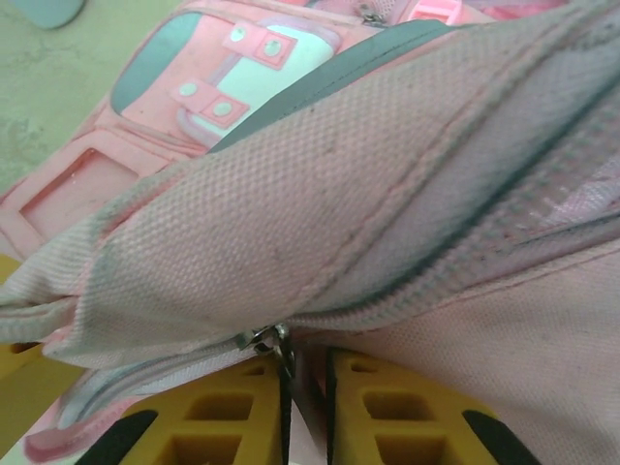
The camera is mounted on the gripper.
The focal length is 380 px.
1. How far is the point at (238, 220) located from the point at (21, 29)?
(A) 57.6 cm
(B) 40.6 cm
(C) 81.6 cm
A
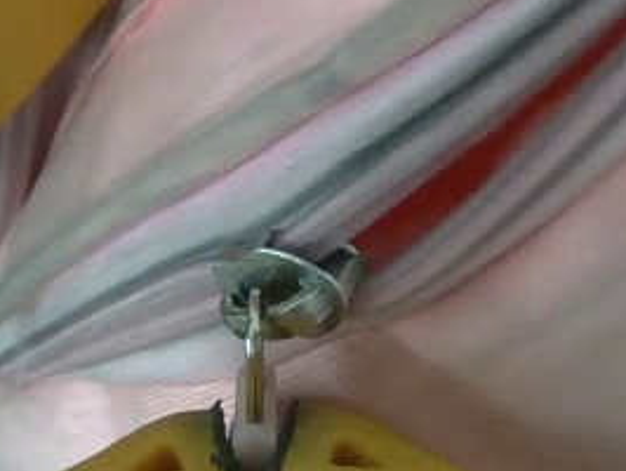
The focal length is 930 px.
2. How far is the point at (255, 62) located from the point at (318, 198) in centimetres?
1.6 cm.
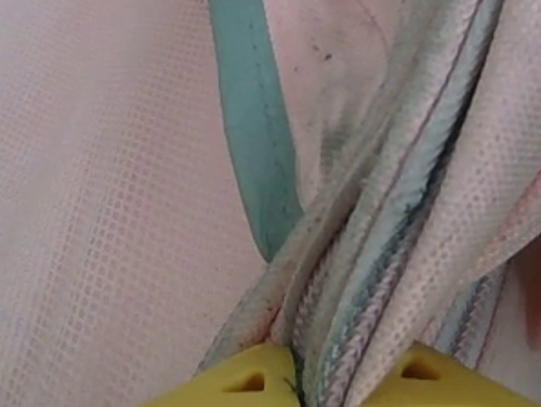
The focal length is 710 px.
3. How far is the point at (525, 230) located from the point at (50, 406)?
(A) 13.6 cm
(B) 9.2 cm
A
